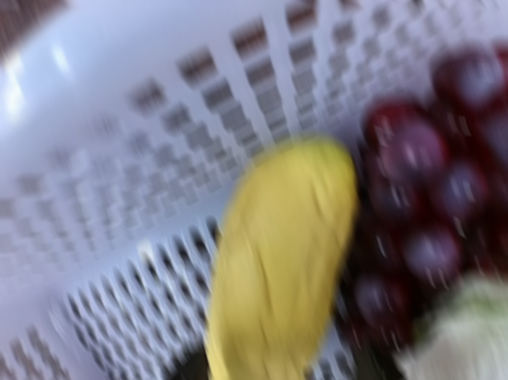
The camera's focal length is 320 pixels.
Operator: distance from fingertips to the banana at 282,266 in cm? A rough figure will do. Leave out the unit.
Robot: 3
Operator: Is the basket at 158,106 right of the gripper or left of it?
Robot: left
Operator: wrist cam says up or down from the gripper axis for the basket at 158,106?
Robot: up
